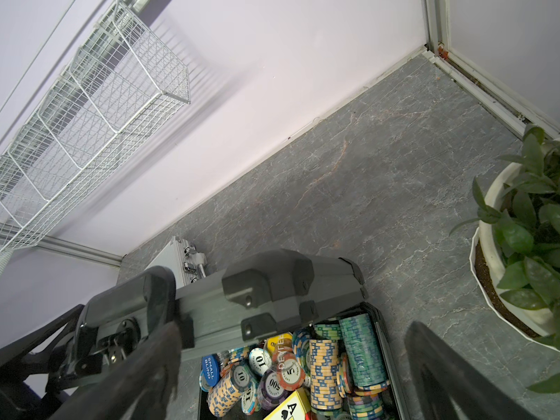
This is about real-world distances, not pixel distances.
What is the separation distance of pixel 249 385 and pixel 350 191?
32.9 centimetres

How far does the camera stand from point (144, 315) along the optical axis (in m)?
0.20

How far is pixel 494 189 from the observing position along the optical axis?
0.650 feet

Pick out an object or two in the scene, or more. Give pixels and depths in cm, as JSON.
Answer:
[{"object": "potted plant", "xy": [553, 236], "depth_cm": 15.2}]

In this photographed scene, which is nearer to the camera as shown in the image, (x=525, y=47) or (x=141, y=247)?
(x=525, y=47)

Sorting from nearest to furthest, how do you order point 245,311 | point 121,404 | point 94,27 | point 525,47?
point 121,404 < point 245,311 < point 525,47 < point 94,27

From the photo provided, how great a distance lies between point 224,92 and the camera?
1.719 feet

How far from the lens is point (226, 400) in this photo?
0.32m

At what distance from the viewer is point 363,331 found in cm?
26.7

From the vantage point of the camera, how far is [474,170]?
338 mm

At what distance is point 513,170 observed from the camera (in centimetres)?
19.4

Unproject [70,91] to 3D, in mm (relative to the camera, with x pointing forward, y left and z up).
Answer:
(451, 386, 205)

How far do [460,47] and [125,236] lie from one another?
1.04 m

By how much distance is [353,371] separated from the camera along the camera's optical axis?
26.5 cm

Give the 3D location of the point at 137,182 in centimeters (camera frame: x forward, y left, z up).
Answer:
(67.8, 39.7, 7.3)

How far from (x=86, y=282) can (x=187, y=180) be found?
20.28 inches

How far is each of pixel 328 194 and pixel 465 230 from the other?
23.2cm

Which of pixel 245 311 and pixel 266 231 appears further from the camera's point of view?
pixel 266 231
